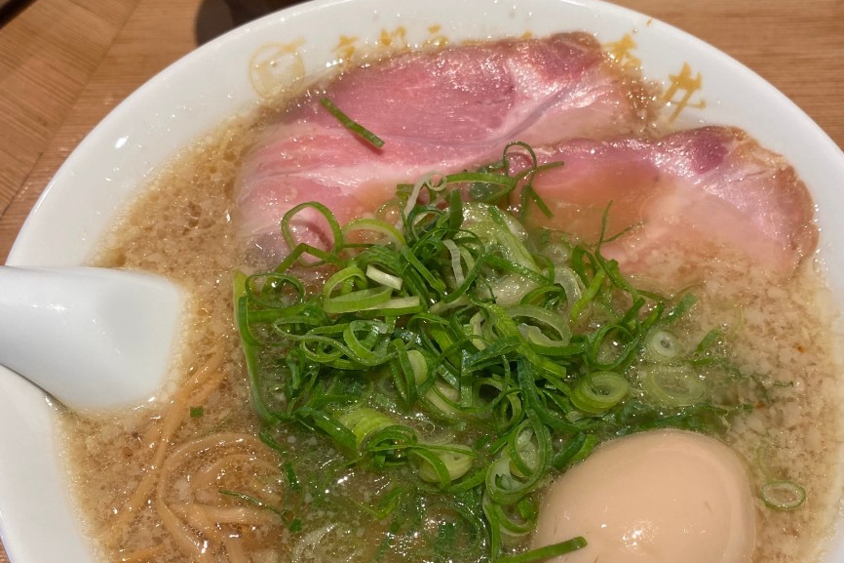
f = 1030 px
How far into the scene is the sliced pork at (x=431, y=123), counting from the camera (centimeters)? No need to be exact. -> The depth is 26 cm.
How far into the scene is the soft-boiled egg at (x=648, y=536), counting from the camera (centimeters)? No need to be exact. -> The depth is 20 cm.
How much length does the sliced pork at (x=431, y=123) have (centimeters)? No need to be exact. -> close to 10 cm
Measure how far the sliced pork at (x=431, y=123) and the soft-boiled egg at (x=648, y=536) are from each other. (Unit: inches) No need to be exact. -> That's roughly 5 in.
